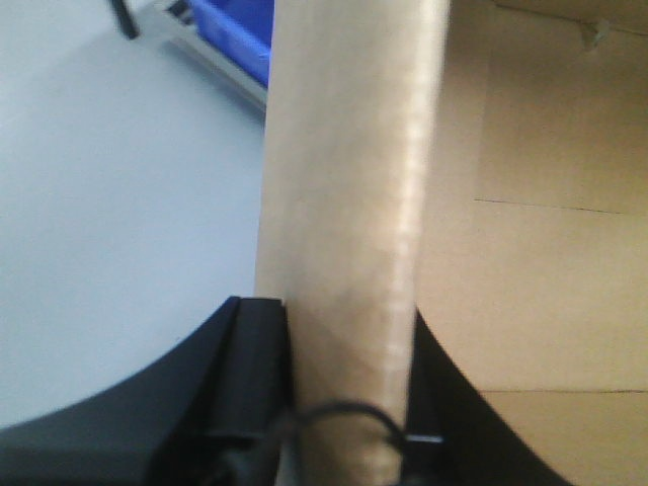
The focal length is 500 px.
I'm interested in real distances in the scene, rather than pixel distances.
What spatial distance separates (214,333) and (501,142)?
0.285 m

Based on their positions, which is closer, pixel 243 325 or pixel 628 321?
pixel 243 325

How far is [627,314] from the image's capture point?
35.4 centimetres

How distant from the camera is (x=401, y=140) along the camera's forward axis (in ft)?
0.244

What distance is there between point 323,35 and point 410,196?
0.051 m

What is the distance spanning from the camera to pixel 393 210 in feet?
0.243

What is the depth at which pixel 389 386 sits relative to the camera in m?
0.071

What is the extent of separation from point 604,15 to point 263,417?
1.180ft

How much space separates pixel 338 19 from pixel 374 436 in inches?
2.94

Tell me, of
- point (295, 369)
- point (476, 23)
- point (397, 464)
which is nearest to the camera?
point (397, 464)

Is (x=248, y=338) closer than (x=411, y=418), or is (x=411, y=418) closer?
(x=411, y=418)

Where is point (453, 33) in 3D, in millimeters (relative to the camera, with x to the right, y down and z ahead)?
(89, -116, 316)

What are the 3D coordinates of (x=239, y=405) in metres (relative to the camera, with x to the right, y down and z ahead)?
(-0.011, 0.028, 0.075)

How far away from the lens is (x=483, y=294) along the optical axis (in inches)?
12.95

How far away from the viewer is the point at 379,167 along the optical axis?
0.254 feet

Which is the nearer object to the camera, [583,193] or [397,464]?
[397,464]

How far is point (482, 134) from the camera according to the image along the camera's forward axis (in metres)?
0.328

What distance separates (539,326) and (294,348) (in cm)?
29.3

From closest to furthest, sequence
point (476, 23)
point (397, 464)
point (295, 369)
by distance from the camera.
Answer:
point (397, 464), point (295, 369), point (476, 23)

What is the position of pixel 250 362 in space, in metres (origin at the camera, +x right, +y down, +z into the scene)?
(-0.010, 0.025, 0.086)

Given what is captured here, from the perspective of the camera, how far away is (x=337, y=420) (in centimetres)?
7.8

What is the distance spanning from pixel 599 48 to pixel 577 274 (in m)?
0.153

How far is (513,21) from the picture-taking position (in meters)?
0.323
